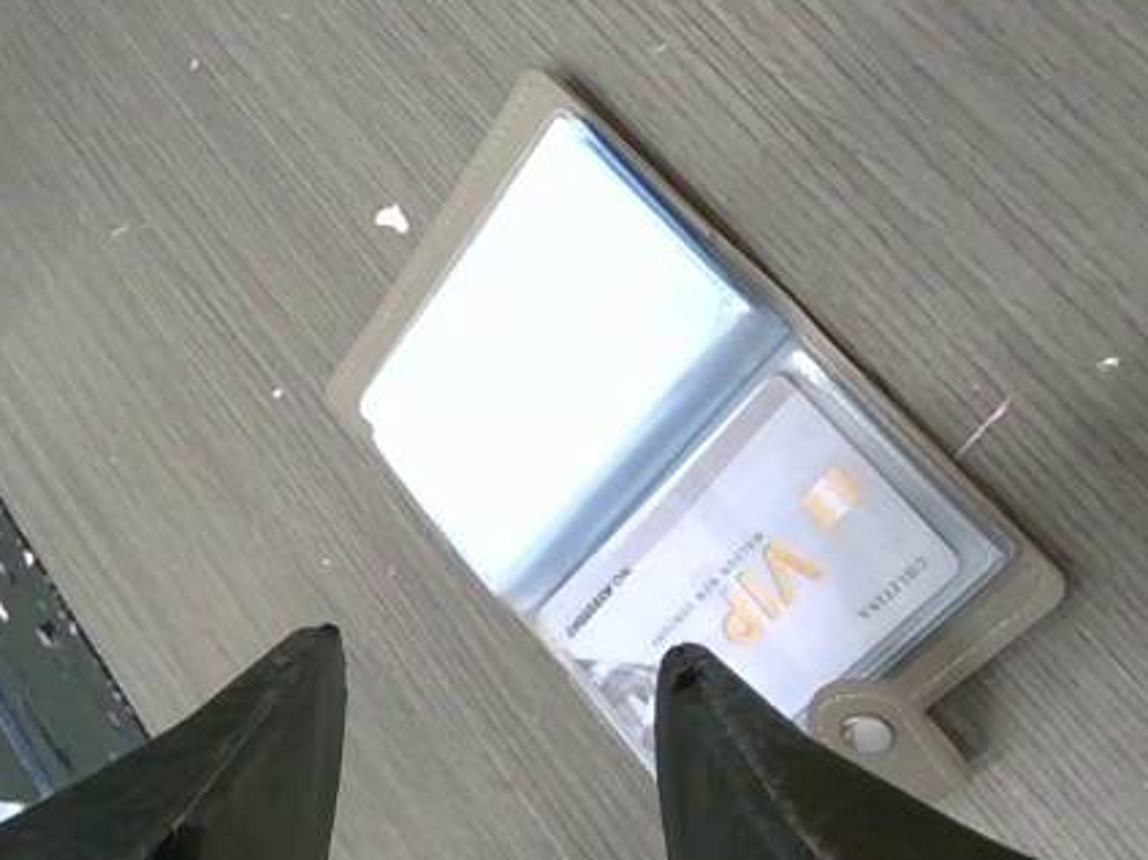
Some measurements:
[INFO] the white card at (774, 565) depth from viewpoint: 246 millimetres
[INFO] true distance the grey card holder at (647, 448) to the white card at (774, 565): 38 millimetres
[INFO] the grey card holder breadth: 98 millimetres
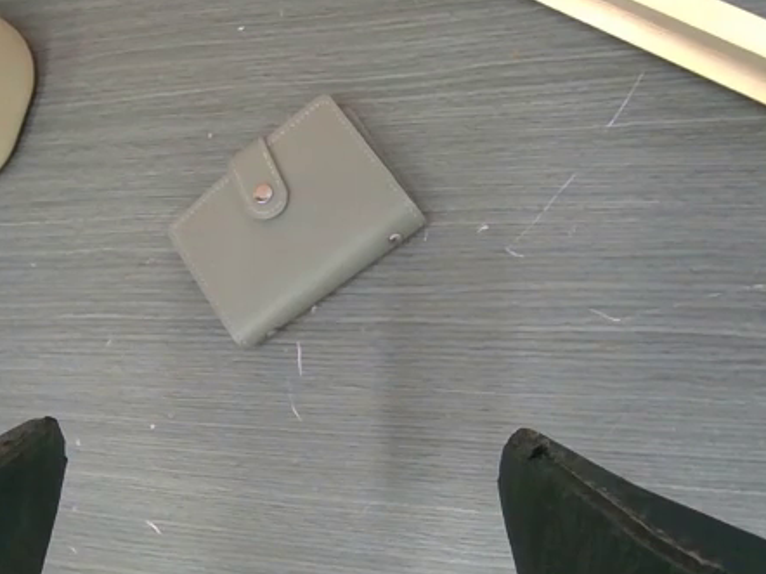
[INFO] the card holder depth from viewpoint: 348 millimetres
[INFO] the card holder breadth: 102 millimetres
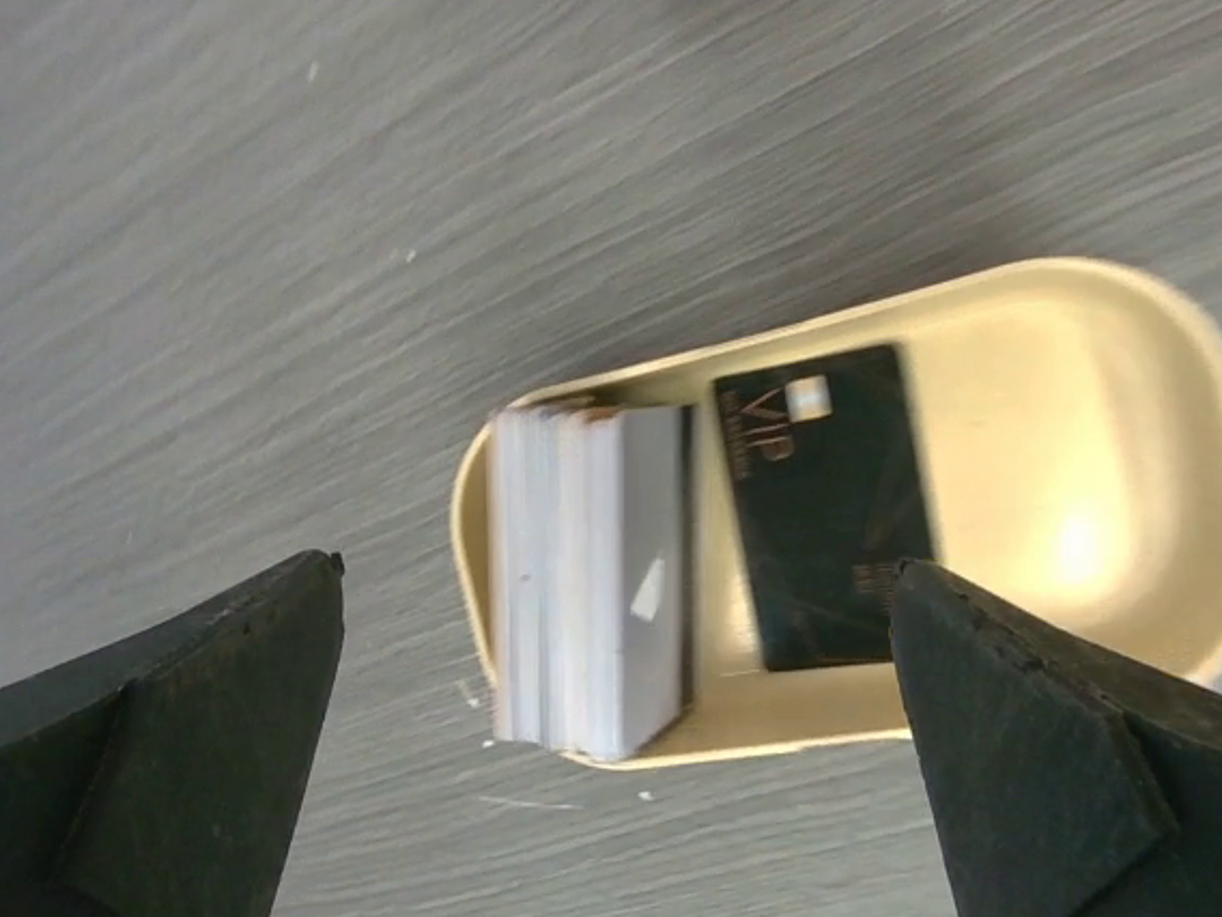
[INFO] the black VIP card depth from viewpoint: 258 millimetres
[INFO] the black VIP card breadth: 51 millimetres
